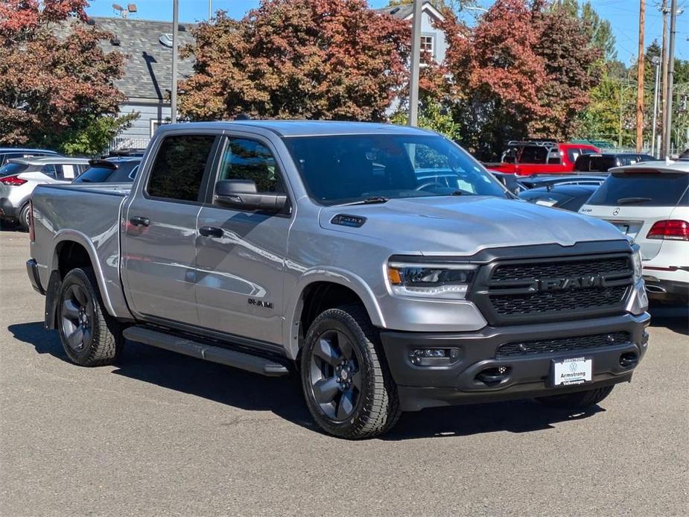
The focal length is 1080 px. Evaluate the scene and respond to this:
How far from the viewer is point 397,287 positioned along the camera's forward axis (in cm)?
617

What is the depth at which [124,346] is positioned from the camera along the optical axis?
10.0 metres

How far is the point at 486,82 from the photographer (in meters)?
43.1

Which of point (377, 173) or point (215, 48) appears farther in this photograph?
point (215, 48)

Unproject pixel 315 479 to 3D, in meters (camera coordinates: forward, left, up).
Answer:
(5.83, 0.16, -1.19)

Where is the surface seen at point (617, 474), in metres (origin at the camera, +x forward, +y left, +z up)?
(5.97, -1.51, -1.19)

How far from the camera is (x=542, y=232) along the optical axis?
6387mm

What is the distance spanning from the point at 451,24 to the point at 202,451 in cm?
4113

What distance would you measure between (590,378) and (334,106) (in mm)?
35071

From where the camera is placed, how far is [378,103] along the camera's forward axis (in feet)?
135

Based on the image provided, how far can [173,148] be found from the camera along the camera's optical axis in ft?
27.3

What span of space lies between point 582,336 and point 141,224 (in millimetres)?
3512

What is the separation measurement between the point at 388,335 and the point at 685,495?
1800mm

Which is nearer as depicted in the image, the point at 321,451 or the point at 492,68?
the point at 321,451

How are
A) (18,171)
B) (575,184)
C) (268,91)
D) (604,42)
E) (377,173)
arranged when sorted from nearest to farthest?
(377,173)
(575,184)
(18,171)
(268,91)
(604,42)

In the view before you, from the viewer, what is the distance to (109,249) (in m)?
8.58

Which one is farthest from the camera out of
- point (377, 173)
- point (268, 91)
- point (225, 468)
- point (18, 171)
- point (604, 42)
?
point (604, 42)

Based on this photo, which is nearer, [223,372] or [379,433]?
[379,433]

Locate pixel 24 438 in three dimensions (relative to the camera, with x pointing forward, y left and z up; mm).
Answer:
(6711, 1989, -1120)

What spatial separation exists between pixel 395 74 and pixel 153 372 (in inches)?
1327

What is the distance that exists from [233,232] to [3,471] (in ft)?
7.25

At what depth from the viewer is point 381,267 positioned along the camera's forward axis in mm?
6207

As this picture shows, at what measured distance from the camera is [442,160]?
7816 millimetres
